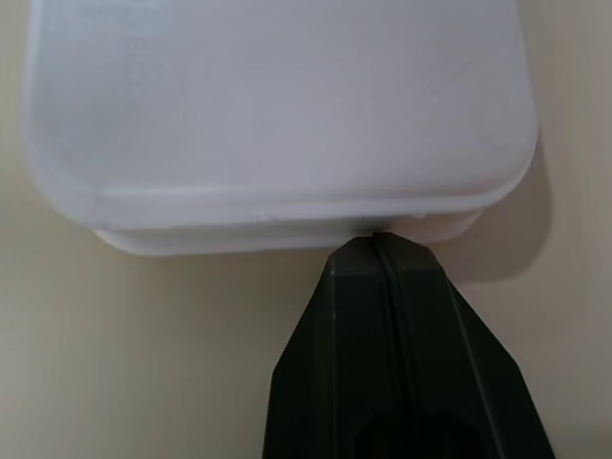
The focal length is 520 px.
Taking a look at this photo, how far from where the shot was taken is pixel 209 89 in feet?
0.273

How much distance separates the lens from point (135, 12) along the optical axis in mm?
86

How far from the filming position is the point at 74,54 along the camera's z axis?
0.084 m

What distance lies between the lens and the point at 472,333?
64 mm

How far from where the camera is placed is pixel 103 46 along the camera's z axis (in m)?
0.085

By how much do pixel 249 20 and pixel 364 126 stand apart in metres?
0.027

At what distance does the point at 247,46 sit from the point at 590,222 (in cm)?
7.7

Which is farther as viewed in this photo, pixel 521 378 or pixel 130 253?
pixel 130 253

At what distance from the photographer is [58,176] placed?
80 mm

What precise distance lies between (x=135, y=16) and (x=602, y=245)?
0.099 metres

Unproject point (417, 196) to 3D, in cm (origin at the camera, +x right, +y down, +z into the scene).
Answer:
(1.7, -0.5, 8.1)

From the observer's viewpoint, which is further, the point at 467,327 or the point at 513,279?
the point at 513,279

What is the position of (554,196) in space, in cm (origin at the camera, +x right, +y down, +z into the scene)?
(5.2, -0.7, 10.6)

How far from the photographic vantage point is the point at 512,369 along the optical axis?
62 millimetres

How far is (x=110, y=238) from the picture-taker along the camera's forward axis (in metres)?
0.098

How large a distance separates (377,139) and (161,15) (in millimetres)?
41

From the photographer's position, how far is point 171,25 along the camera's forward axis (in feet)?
0.281

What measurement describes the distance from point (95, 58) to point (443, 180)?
5.9 cm

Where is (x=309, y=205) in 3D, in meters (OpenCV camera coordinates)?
(0.001, -0.004, 0.081)
